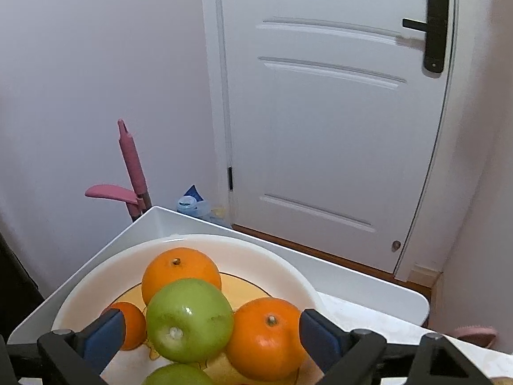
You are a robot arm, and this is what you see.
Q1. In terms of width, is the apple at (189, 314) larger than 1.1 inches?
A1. yes

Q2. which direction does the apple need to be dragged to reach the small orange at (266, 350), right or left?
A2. right

